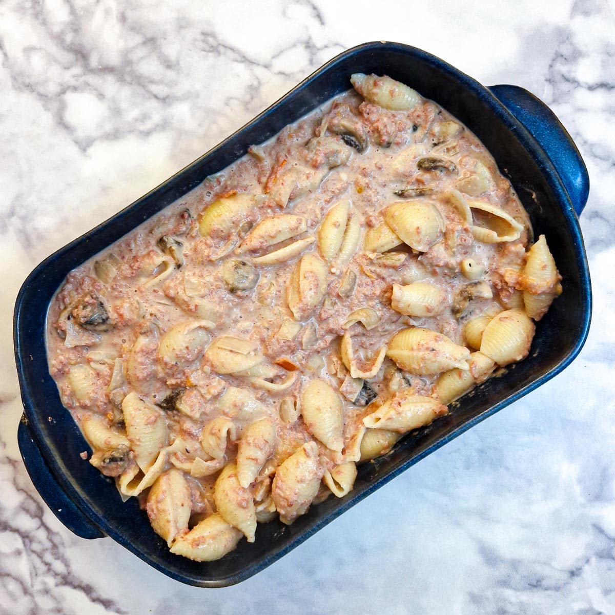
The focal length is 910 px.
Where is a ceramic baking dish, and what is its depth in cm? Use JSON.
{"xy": [552, 343], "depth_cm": 42.3}
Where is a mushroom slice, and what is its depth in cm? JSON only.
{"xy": [436, 165], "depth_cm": 42.8}
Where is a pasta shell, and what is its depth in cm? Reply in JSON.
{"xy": [405, 412], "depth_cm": 41.7}
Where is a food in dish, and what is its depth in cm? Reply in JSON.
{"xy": [298, 314], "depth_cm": 41.6}
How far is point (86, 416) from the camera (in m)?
0.43
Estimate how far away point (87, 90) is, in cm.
47.7
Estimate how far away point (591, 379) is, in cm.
47.8
